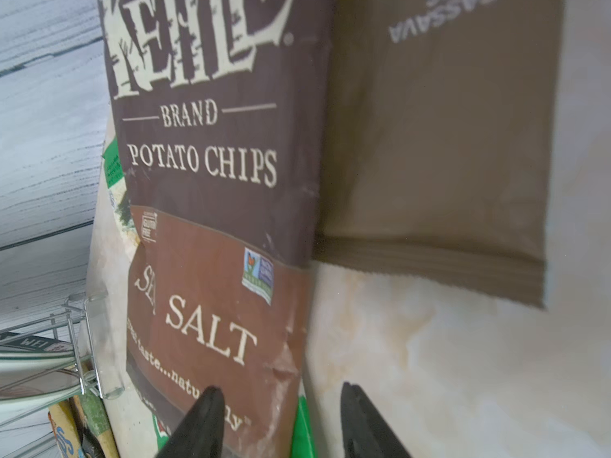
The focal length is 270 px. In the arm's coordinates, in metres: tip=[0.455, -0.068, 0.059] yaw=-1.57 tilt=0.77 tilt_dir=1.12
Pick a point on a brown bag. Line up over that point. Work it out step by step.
Brown bag: pixel (444, 70)
Going straight down, the gripper lands at: (345, 341)
Gap right in the image ≈ 0.034 m
Gap up in the image ≈ 0.097 m
Image right, in the arm's axes = (cos(yaw), sin(yaw)) = (cos(-1.57), sin(-1.57)) = (0.001, -1.000)
Image up, in the arm's axes = (-sin(yaw), cos(yaw)) = (1.000, 0.001)
Move = gap right × image right + gap up × image up = 0.034 × (0.001, -1.000) + 0.097 × (1.000, 0.001) = (0.097, -0.034) m
Goal = tip + move = (0.455, -0.068) + (0.097, -0.034) = (0.552, -0.102) m
Length of the move = √(0.097² + (-0.034)²) = 0.103 m
Lined up already (within 0.02 m)? 0.103 ≥ 0.02, so no
